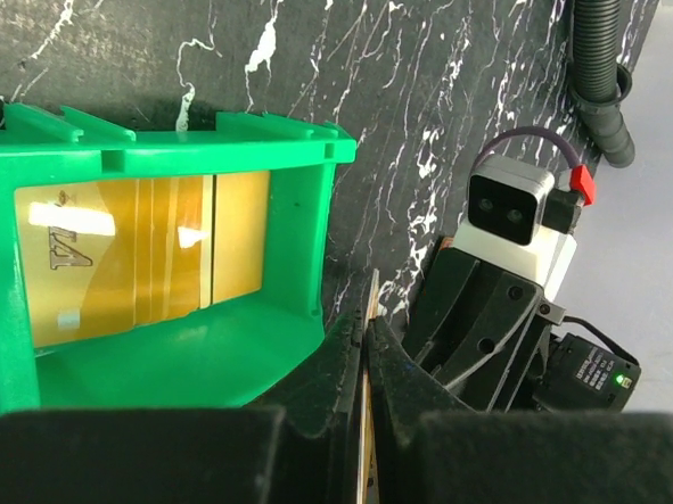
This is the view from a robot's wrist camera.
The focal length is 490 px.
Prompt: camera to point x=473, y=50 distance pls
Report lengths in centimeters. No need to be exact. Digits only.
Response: 41

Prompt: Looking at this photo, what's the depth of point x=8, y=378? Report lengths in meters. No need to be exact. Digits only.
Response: 0.14

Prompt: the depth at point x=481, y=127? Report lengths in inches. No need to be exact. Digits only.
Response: 18

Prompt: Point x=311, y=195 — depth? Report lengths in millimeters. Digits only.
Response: 267

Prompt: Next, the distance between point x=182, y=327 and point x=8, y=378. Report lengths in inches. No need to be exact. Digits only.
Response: 5

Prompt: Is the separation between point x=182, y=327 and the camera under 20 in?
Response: yes

